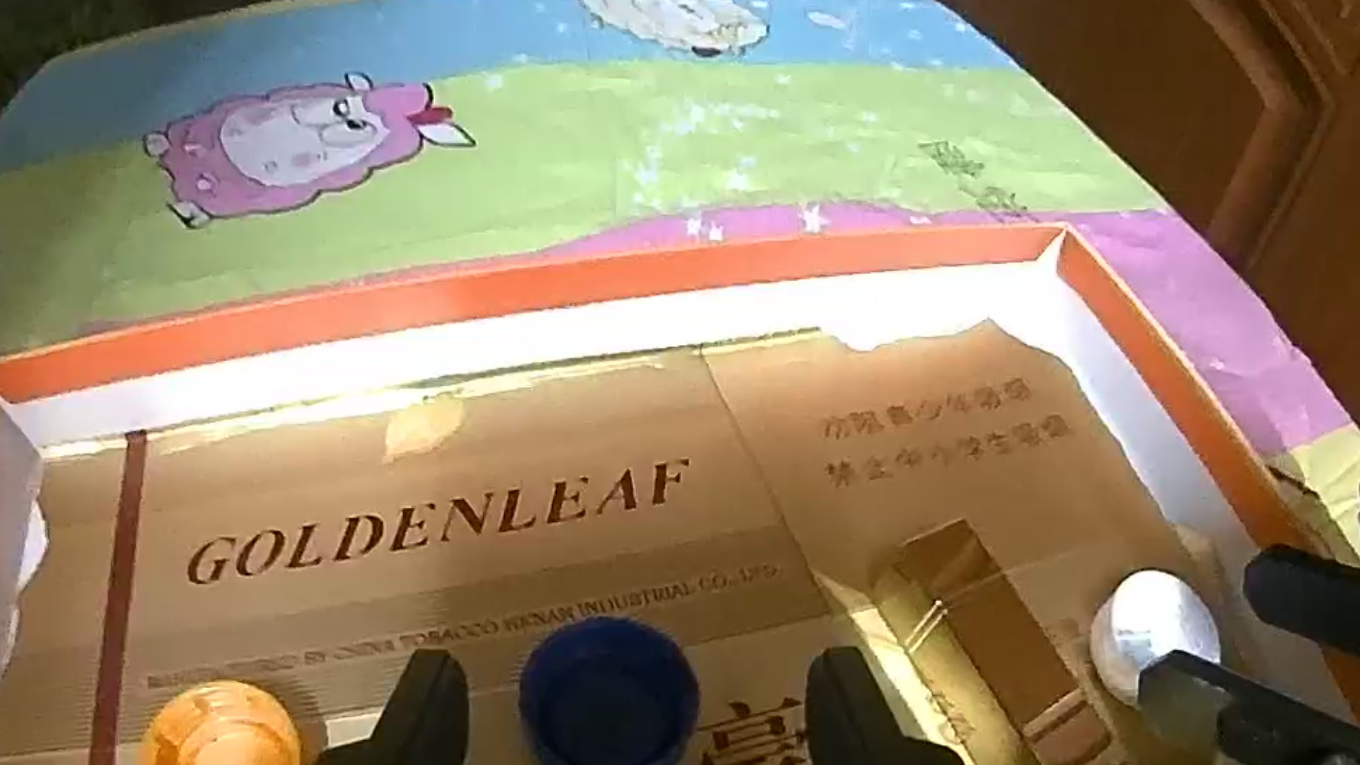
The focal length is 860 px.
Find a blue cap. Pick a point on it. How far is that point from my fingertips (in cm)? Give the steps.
Where the fingertips would meet: pixel (640, 670), depth ≈ 13.1 cm
Blue cap: pixel (609, 691), depth ≈ 14.6 cm
Forward = object depth − fingertip depth = 14.6 − 13.1 = 1.5 cm
Right of the fingertips ≈ -0.5 cm
Down from the fingertips ≈ 0.8 cm
Total distance = √(forward² + right² + down²) = √(1.5² + (-0.5)² + 0.8²) = 1.8 cm
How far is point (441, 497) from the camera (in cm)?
18.6
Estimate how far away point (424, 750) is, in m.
0.10
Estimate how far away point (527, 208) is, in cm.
26.5
